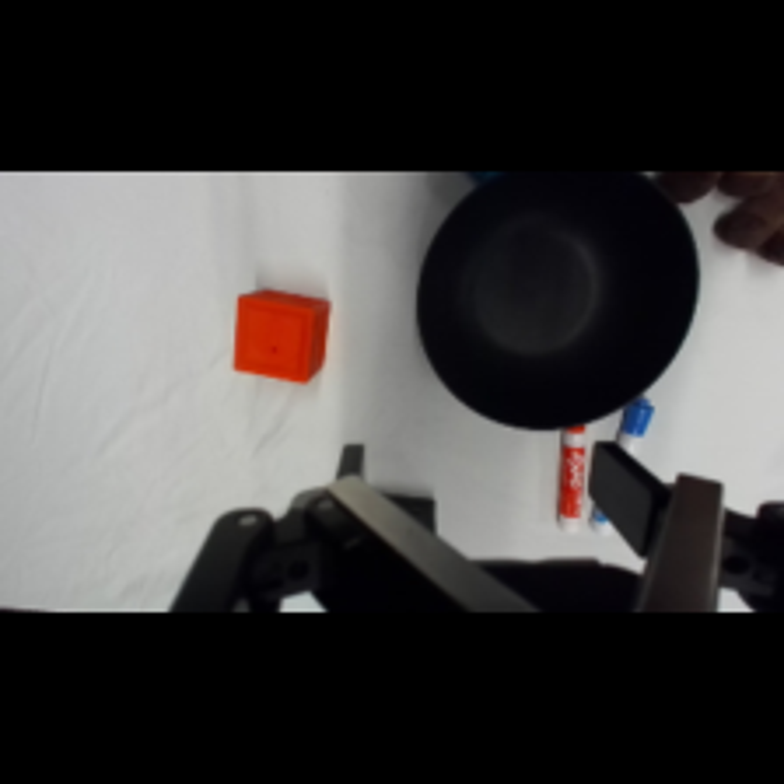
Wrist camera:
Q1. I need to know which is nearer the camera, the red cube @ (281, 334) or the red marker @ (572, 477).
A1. The red cube.

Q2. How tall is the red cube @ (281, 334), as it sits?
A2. Roughly 4.9 cm.

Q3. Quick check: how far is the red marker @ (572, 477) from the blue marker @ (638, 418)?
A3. Roughly 7.0 cm.

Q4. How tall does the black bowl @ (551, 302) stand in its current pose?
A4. Roughly 5.5 cm.

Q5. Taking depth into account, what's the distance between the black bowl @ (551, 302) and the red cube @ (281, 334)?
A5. Roughly 20.5 cm.

